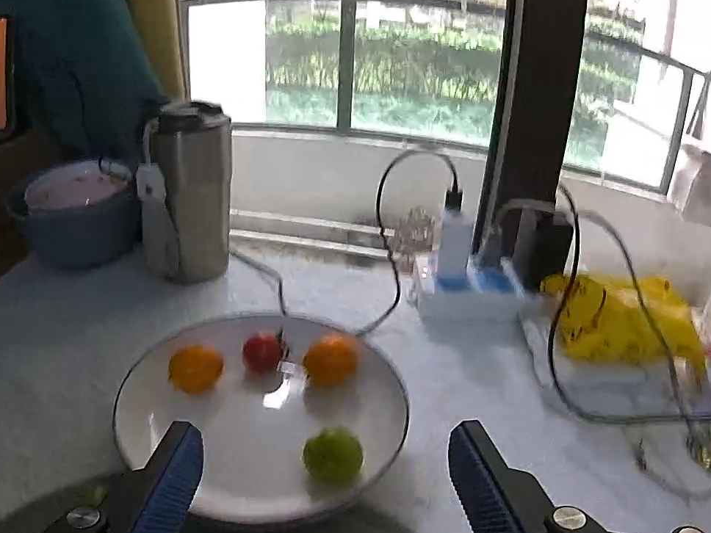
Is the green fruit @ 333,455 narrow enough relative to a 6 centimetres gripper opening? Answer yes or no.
Yes.
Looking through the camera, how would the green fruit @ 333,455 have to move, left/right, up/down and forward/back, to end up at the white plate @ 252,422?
Left by 5.1 centimetres, up by 0.4 centimetres, forward by 5.0 centimetres.
